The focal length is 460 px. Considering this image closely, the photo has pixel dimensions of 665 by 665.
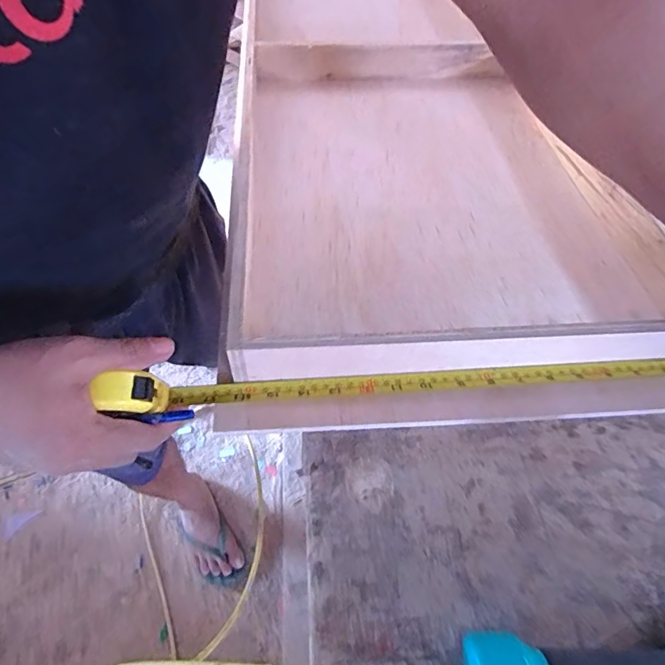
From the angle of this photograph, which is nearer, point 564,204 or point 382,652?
point 382,652

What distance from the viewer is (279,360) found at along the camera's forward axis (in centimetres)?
36.2

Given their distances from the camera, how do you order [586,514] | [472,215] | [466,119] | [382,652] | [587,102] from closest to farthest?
[587,102] < [382,652] < [586,514] < [472,215] < [466,119]

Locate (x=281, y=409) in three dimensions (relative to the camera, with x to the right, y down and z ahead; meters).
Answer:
(-0.042, 0.061, 0.372)

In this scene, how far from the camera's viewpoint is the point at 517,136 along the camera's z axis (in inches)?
24.15

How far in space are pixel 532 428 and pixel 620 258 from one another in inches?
9.05

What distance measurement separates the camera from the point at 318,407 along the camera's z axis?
37.4 centimetres

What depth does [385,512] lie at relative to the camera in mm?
344

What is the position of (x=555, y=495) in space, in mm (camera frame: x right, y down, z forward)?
(166, 120, 354)

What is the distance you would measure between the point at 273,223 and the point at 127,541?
908mm

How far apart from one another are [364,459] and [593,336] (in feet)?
0.67

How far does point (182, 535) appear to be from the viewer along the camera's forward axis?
1069mm

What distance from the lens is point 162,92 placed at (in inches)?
9.60

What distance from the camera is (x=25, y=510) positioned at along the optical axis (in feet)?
3.54

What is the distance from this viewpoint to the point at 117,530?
1.07 meters

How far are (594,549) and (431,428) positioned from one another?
0.13 m

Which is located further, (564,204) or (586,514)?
(564,204)

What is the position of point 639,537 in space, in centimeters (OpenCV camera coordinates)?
(21.7, 14.5, 34.1)

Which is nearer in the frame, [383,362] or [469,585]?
[469,585]

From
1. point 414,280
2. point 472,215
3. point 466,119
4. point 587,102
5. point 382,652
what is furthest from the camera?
point 466,119

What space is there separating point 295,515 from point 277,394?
76.6 centimetres

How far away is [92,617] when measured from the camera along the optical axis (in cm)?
97.0

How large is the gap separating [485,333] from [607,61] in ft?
0.62
